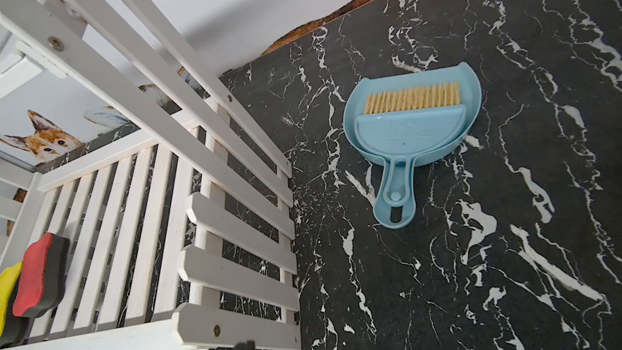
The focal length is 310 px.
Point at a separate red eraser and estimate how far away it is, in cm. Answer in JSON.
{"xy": [42, 277], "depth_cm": 29.0}
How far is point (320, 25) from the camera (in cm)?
54.4
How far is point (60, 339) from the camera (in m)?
0.254
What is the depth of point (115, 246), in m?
0.288
